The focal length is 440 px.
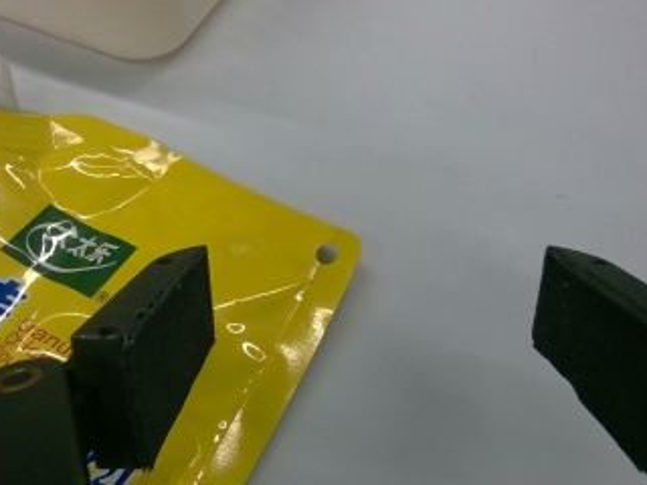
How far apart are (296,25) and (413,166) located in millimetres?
92

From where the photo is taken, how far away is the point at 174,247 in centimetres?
13.2

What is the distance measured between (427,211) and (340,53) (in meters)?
0.088

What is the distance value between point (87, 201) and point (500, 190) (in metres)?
0.145

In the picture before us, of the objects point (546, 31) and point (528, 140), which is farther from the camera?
point (546, 31)

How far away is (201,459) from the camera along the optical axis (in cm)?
10.6

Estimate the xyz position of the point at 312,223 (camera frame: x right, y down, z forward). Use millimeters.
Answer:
(-3, -6, 142)

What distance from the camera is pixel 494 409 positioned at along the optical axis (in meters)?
0.125

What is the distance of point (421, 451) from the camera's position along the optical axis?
0.117 meters

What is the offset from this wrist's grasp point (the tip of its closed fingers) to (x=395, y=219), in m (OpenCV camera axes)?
(0.013, -0.015, 0.043)

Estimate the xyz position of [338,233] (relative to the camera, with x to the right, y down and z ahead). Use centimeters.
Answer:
(0.5, -0.3, 14.1)

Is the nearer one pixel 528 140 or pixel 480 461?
pixel 480 461

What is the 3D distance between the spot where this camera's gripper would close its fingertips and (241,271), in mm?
41

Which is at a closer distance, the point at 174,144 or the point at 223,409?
the point at 223,409

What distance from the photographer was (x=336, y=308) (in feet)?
0.424

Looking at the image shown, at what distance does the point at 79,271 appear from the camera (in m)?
0.125

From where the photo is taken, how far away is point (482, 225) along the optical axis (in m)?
0.158

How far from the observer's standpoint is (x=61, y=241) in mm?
129

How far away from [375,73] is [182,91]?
0.082 m

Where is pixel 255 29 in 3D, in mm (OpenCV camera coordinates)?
(-30, -96, 197)

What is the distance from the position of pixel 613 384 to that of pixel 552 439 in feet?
0.203

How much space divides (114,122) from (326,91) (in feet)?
0.270

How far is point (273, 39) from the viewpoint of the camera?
0.641ft

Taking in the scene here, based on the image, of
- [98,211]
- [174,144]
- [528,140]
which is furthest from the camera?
[528,140]

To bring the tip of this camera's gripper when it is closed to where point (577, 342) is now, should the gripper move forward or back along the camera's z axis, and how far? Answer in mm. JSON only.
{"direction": "back", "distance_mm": 31}

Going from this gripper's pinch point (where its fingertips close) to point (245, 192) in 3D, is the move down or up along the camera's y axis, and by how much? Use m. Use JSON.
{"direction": "up", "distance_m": 0.023}

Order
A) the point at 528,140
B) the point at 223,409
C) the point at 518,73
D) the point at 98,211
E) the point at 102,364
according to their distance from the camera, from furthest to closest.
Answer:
the point at 518,73, the point at 528,140, the point at 98,211, the point at 223,409, the point at 102,364
